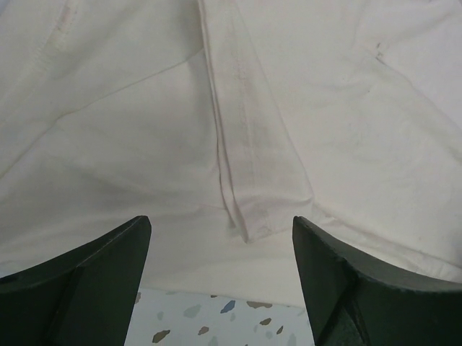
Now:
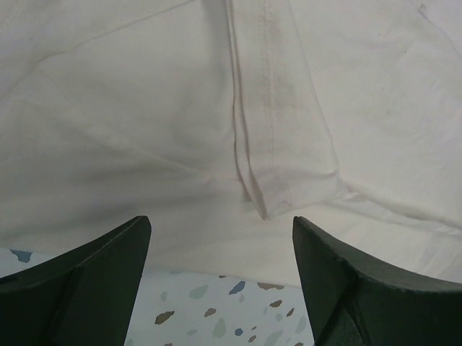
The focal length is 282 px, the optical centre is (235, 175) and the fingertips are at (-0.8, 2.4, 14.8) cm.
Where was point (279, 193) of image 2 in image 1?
[259, 219]
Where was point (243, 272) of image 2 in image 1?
[233, 292]
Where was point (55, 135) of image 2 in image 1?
[67, 179]
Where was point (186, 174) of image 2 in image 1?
[178, 205]
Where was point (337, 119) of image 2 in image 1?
[310, 152]
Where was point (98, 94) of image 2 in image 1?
[103, 142]
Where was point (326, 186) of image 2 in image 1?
[302, 212]
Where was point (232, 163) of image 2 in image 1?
[218, 194]
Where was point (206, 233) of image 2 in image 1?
[197, 256]
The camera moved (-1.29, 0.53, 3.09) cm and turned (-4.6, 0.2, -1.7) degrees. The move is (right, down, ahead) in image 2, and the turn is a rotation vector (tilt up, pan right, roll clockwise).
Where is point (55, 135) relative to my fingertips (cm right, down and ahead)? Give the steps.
Match in image 1: (67, 179)
Lens distortion: small, but there's too little parallax to triangulate reliably
Depth ≈ 14.5 cm
Right of the camera ≈ -9.4 cm
Down from the camera ≈ -2.1 cm
Offset = (right, down, depth) - fingertips = (-9.4, -2.1, 14.5) - (-0.8, 2.4, 14.8) = (-8.6, -4.5, -0.3) cm
Is that point where the fingertips would close? no
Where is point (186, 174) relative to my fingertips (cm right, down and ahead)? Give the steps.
Match in image 1: (178, 205)
Lens distortion: small
With the camera's turn undone = (178, 205) rotated by (4.6, -0.2, 1.7) degrees = (177, 181)
Disparity in x = 177 - 186 = -9 px, too small to triangulate
Depth ≈ 18.3 cm
Right of the camera = (x - centre x) × depth / focal length = (186 - 235) × 18.3 / 282 = -3.2 cm
Down from the camera = (y - centre y) × depth / focal length = (174 - 175) × 18.3 / 282 = -0.1 cm
Offset = (right, down, depth) - fingertips = (-3.2, -0.1, 18.3) - (-0.8, 2.4, 14.8) = (-2.4, -2.5, 3.5) cm
Is that point where the fingertips would close? no
